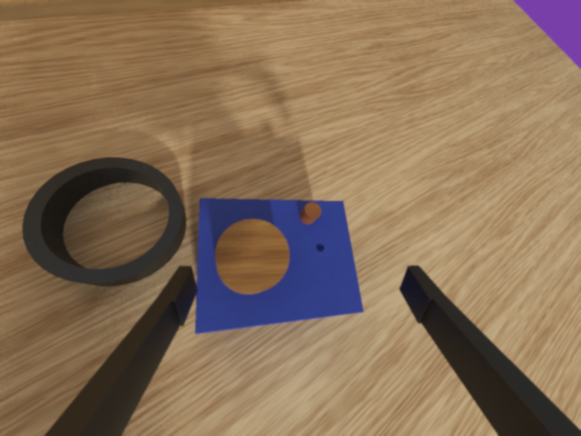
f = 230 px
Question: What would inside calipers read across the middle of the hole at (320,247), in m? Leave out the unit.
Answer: 0.006

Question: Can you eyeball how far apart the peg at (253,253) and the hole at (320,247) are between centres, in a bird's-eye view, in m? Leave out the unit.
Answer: 0.050

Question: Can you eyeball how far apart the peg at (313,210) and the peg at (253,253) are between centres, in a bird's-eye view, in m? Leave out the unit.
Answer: 0.053

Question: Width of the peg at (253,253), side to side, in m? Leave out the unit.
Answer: 0.041

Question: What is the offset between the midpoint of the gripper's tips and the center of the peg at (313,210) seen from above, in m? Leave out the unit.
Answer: 0.052

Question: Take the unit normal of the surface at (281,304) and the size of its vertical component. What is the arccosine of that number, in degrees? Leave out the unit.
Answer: 0

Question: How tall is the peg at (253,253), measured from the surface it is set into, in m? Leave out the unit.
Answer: 0.022

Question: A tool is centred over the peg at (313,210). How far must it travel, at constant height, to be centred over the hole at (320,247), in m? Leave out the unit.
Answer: 0.025

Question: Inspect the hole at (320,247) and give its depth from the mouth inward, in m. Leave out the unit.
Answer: 0.004

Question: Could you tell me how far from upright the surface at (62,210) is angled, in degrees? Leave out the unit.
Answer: 0

